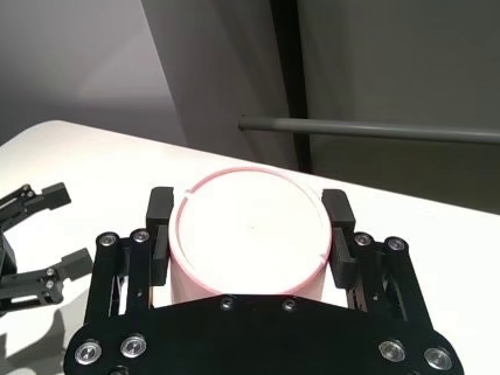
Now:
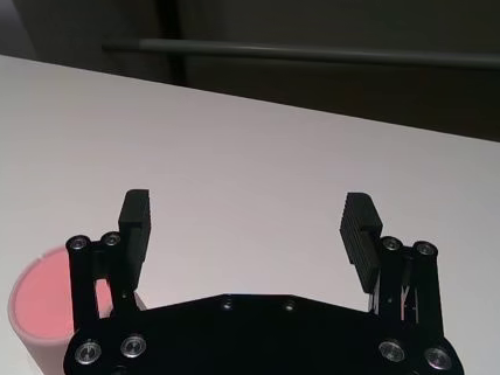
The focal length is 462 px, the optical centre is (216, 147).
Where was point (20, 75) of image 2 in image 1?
[179, 163]
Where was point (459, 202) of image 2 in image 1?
out of view
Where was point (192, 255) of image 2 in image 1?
out of view
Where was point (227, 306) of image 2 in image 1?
on the gripper
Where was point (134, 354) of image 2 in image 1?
on the gripper
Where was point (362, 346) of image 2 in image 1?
on the gripper
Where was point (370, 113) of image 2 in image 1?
out of view
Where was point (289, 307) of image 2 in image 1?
on the gripper
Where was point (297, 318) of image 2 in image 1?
on the gripper
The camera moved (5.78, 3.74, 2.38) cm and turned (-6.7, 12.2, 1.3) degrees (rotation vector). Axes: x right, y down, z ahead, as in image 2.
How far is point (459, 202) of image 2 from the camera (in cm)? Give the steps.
Same point in image 1: out of view, so can't triangulate
Depth ≈ 32.1 cm
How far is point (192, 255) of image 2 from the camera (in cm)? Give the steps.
Same point in image 1: out of view, so can't triangulate
Depth ≈ 31.6 cm
